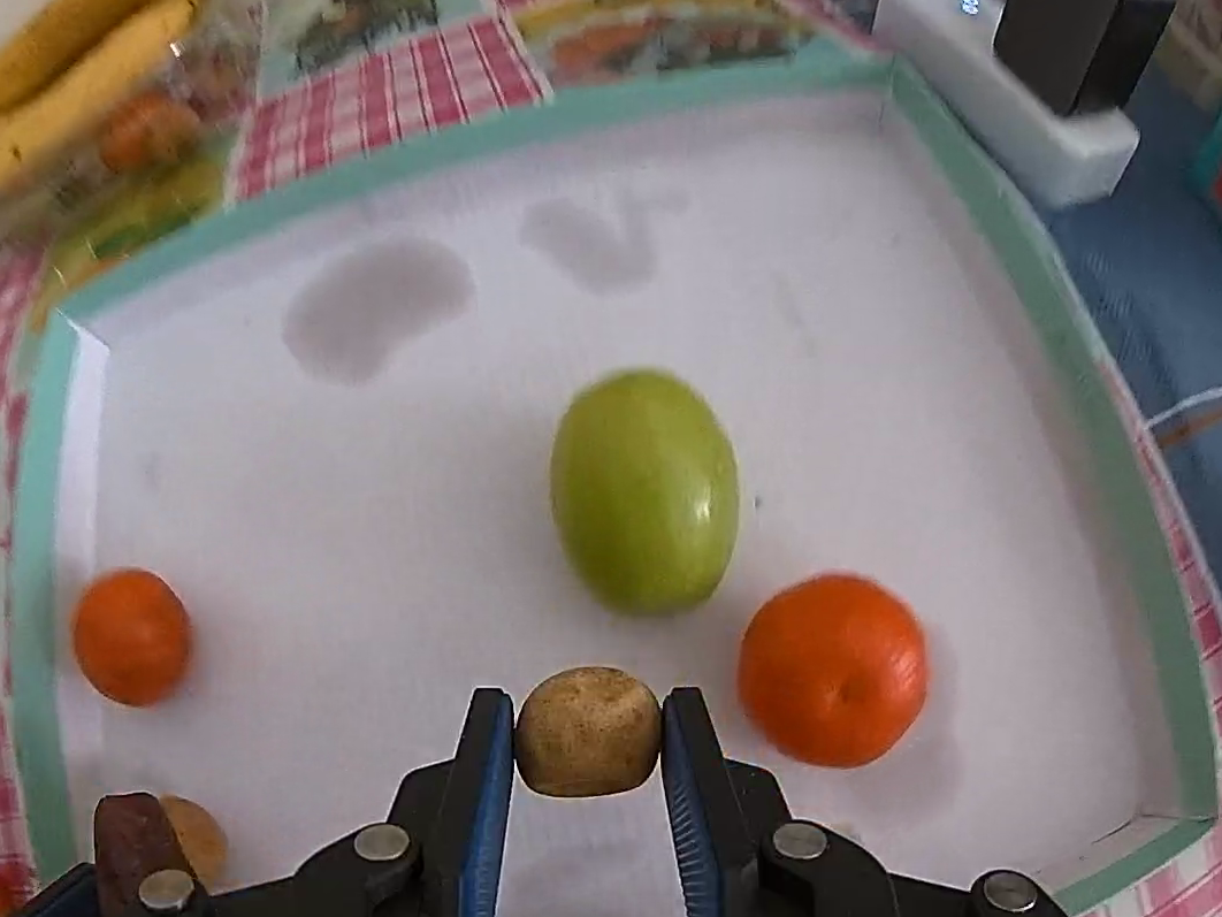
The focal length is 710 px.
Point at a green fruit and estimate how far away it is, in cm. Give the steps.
Position in the image: (642, 461)
Endpoints: (644, 371), (644, 613)
Apparent span = 613 - 371 = 242 px
Real span ≈ 4.8 cm
Depth = focal length × real span / apparent span = 710 × 4.8 / 242 = 14.1 cm
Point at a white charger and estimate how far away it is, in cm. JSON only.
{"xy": [937, 21], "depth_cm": 18.6}
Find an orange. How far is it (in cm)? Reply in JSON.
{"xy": [834, 654], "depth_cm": 12.0}
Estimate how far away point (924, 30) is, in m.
0.193
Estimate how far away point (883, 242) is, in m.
0.178
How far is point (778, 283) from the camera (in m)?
0.179
